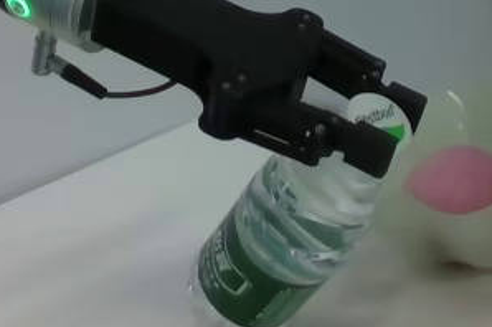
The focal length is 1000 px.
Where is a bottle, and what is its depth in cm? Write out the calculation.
Location: (298, 220)
Opposite edges: (229, 212), (324, 281)
Size in pixels = sqrt((324 - 229)^2 + (281 - 212)^2) = 117 px
Physical size: about 5.8 cm
Distance = focal length * physical size / size in pixels = 1000 * 5.8 / 117 = 49.6 cm
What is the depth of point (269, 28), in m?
0.428
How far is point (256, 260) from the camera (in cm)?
48.3
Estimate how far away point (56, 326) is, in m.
0.623
